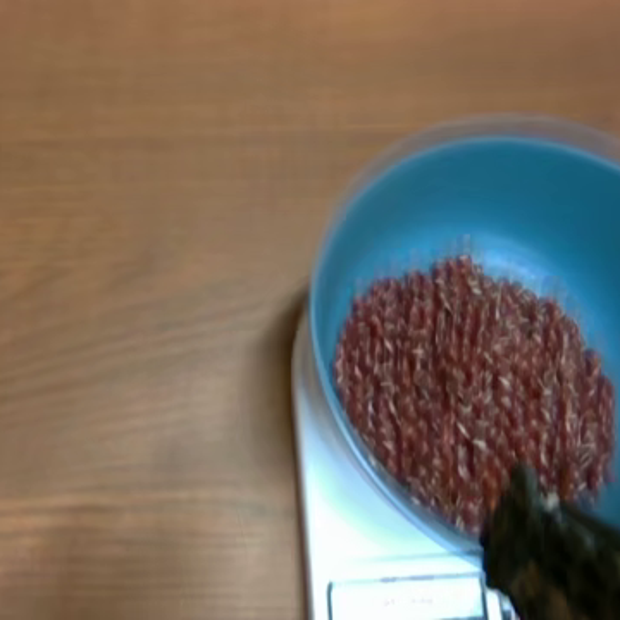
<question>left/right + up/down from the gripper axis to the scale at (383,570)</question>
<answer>The gripper should go 6.3 centimeters right and 13.2 centimeters down.</answer>
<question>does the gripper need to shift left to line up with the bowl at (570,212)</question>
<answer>no</answer>
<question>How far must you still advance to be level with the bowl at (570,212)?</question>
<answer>Around 16.6 centimeters forward.</answer>
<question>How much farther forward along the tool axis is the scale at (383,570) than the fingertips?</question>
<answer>Around 9.5 centimeters forward.</answer>
